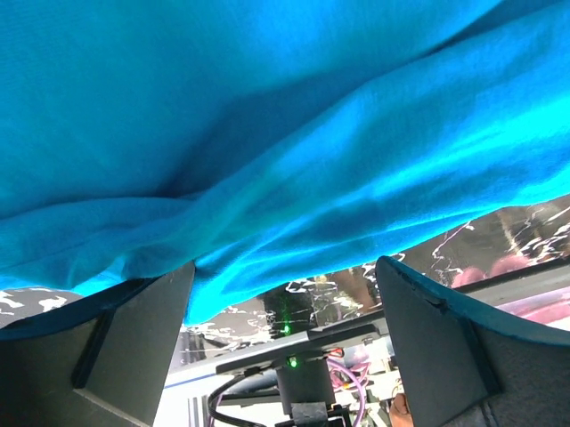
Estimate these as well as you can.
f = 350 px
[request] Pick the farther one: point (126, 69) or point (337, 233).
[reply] The more distant is point (337, 233).
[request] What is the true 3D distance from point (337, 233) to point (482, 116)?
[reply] Around 6.2 cm.
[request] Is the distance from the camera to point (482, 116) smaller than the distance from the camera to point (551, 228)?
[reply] Yes.
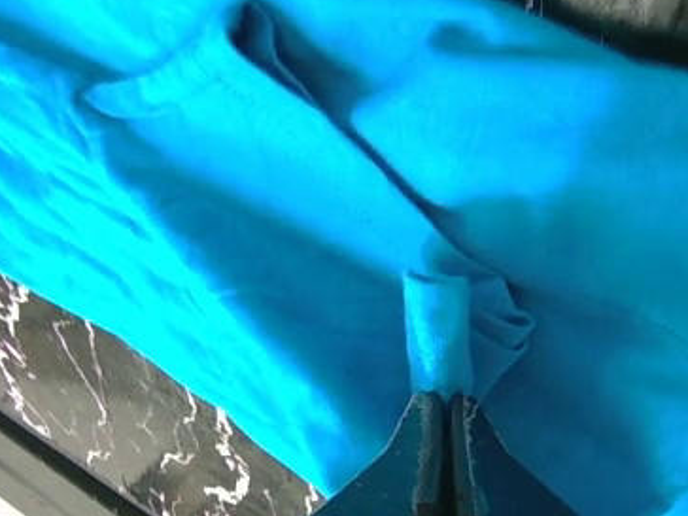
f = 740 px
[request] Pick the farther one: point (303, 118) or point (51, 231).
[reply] The more distant is point (51, 231).
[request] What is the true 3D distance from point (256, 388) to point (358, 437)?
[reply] Around 7.5 cm.
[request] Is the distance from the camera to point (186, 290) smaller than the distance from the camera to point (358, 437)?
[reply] No.
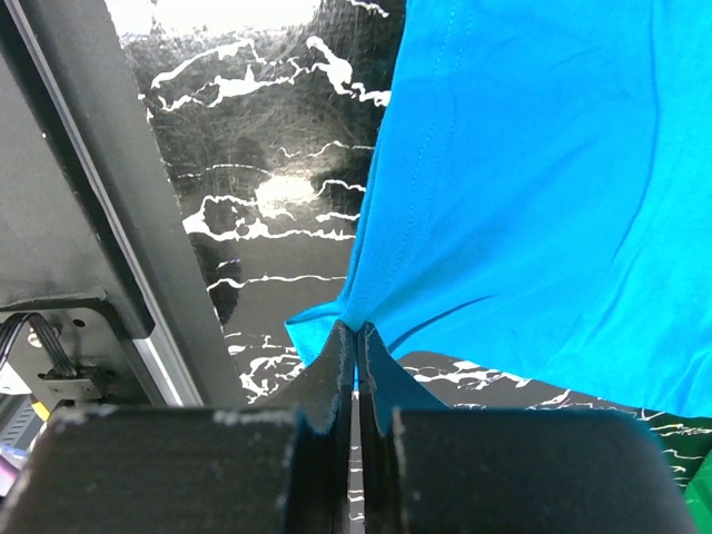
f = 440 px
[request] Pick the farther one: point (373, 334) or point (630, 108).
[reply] The more distant is point (630, 108).
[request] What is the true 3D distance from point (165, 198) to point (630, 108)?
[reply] Around 20.4 cm.
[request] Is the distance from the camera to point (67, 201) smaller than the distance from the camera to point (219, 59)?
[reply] No.
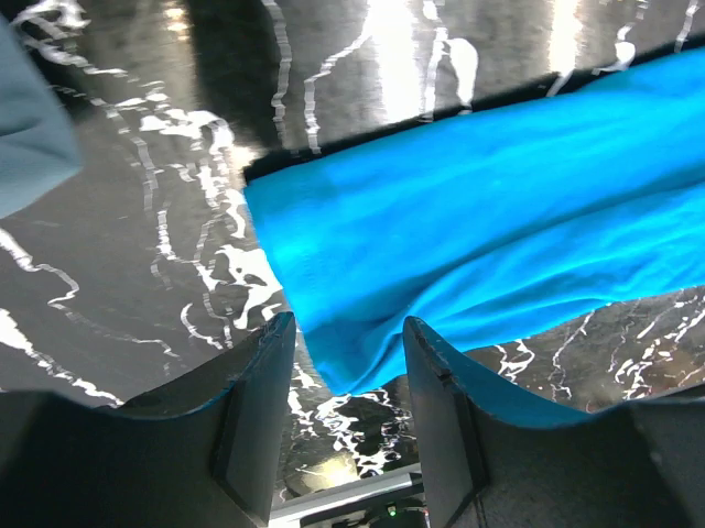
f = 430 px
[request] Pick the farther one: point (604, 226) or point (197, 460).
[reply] The more distant is point (604, 226).
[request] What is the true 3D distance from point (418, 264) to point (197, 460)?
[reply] Around 16.6 cm.
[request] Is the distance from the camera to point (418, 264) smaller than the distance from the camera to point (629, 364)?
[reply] Yes.
